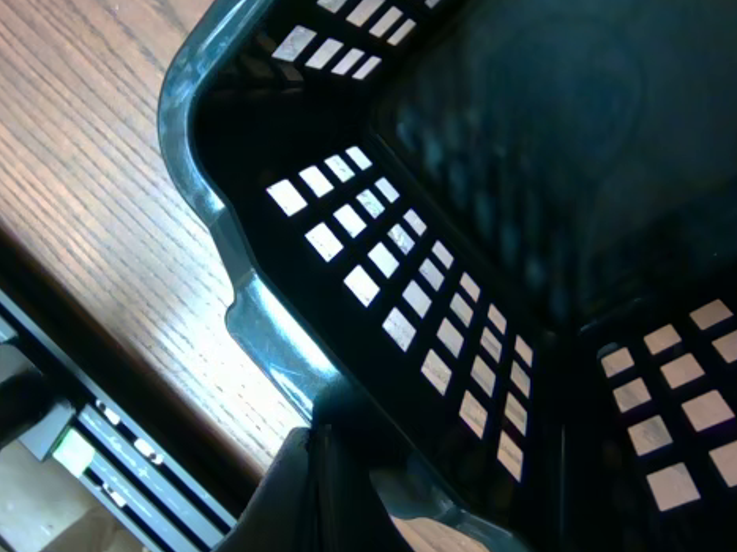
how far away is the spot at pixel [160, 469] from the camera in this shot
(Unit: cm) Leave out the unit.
22.0
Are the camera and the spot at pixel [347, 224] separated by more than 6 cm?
Yes.
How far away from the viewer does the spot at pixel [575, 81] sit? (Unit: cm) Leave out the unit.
14.6
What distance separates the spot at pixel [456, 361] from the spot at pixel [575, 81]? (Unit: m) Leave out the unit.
0.085
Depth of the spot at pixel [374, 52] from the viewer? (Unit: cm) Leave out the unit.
13.6
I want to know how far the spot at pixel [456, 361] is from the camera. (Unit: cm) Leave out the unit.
12.2
